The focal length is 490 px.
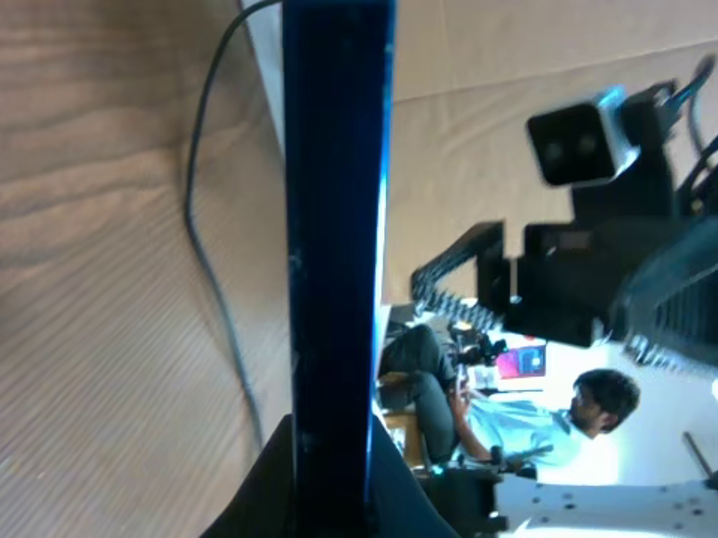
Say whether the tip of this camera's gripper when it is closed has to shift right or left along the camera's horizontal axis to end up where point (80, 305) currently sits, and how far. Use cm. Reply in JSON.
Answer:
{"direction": "left", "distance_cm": 11.9}

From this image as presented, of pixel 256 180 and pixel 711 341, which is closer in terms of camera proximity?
pixel 711 341

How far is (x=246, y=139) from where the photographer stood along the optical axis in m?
0.40

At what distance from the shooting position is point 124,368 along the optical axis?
0.770ft

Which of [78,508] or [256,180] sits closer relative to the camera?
[78,508]

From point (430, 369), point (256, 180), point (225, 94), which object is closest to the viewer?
point (225, 94)

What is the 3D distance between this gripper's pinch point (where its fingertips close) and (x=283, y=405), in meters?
0.34

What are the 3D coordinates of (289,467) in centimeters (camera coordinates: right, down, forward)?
(-1.0, 2.9, 7.1)

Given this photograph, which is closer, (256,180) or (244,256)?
(244,256)

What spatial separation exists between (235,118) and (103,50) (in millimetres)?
148

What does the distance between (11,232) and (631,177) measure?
0.924 ft

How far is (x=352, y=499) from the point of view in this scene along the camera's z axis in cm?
6.9

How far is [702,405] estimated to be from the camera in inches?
131.15

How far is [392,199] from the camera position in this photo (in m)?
0.95

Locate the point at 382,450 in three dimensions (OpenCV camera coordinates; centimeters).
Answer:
(0.4, 2.9, 7.6)

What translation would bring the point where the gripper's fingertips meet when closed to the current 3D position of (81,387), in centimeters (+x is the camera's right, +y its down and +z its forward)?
(-11.6, 1.9, 11.2)

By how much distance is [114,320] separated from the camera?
231mm

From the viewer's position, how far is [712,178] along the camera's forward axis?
245 mm

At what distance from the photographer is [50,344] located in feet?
0.63

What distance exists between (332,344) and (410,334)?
2051 mm

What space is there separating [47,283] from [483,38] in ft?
2.55

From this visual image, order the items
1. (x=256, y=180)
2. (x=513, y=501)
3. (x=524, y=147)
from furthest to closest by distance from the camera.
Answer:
(x=524, y=147) → (x=513, y=501) → (x=256, y=180)

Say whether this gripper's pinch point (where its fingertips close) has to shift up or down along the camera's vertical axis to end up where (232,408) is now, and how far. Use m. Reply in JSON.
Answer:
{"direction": "down", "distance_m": 0.063}

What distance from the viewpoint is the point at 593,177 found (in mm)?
247

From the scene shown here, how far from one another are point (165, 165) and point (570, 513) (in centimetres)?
45.5

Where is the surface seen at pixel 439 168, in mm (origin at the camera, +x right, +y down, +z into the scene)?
(145, -185, 900)

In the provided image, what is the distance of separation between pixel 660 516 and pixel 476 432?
5.675ft
